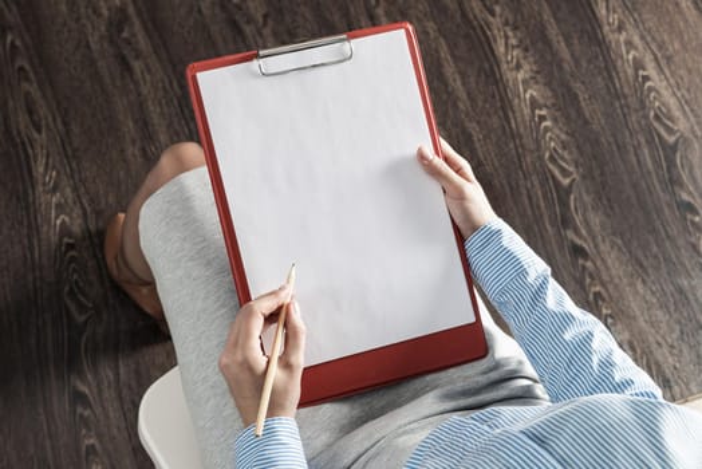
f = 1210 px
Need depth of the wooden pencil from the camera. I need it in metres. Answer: About 1.11 m
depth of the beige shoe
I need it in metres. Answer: About 1.61 m
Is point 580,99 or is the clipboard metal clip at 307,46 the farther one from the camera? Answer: Point 580,99
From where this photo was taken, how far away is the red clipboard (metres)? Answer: About 1.22 m
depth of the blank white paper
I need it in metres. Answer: About 1.20 m
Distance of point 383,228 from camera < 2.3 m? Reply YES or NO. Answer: YES
